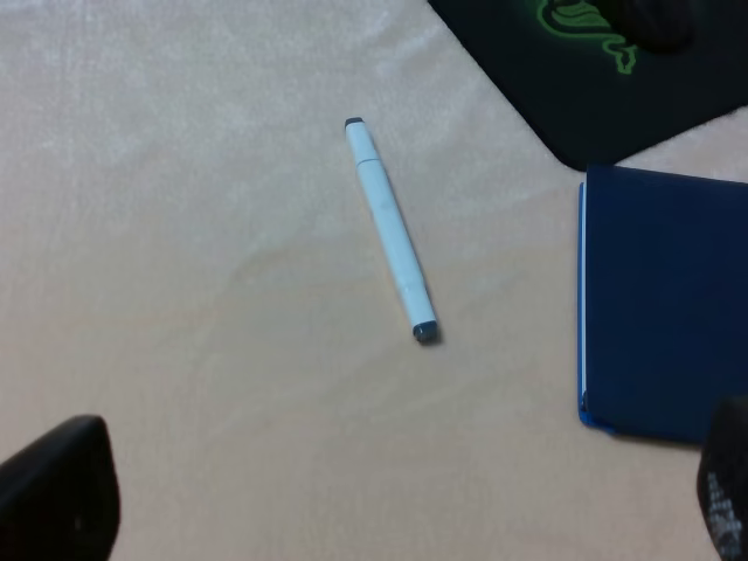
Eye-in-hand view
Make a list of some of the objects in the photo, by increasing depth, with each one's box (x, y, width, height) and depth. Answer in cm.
1. white marker pen: [345, 117, 93, 227], 38.9 cm
2. dark blue notebook: [579, 167, 169, 276], 39.6 cm
3. black mouse pad: [429, 0, 319, 169], 47.7 cm

